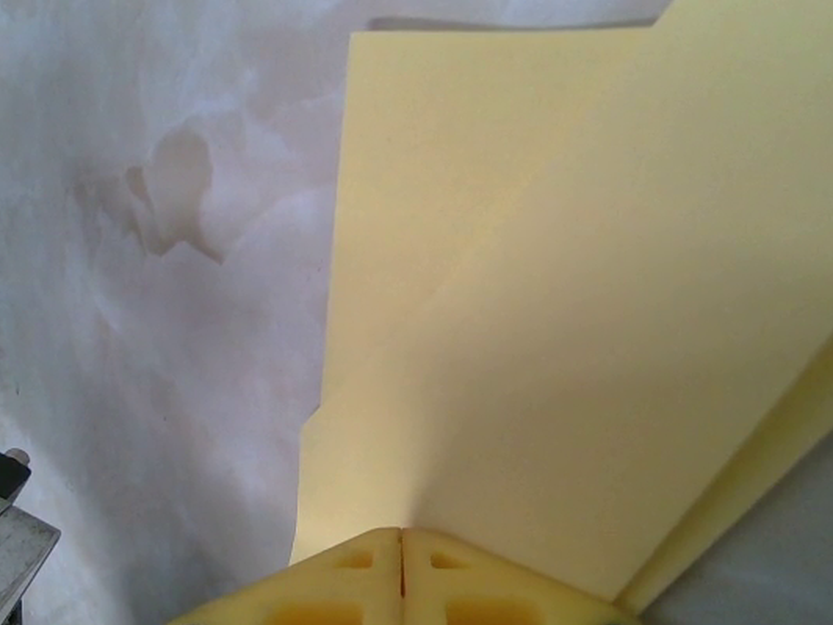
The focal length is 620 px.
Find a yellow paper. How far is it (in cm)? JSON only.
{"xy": [551, 412], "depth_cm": 7.5}
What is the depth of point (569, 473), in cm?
7.4
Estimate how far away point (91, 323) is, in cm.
17.7
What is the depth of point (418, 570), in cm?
7.6
